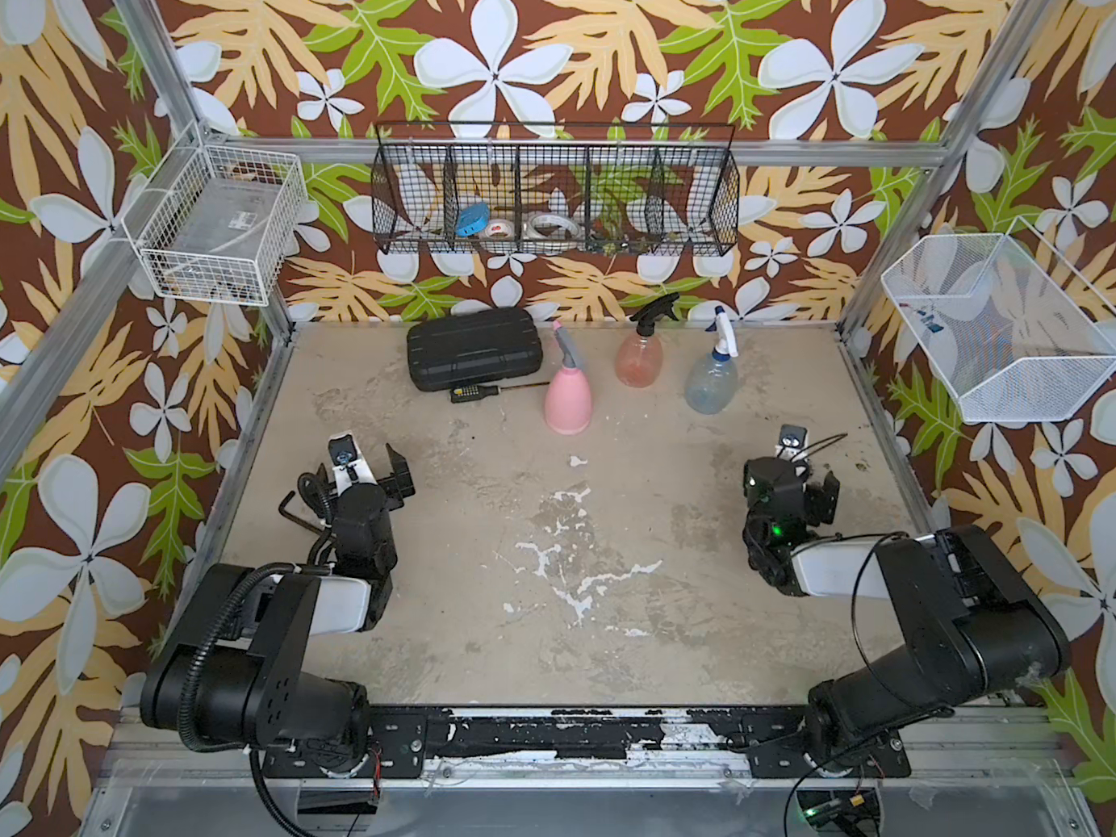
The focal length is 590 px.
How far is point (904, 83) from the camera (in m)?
0.888
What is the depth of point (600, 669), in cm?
82.1
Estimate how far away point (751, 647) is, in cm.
83.8
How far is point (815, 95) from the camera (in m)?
0.903
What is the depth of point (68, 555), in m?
0.689
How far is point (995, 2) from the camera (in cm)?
80.7
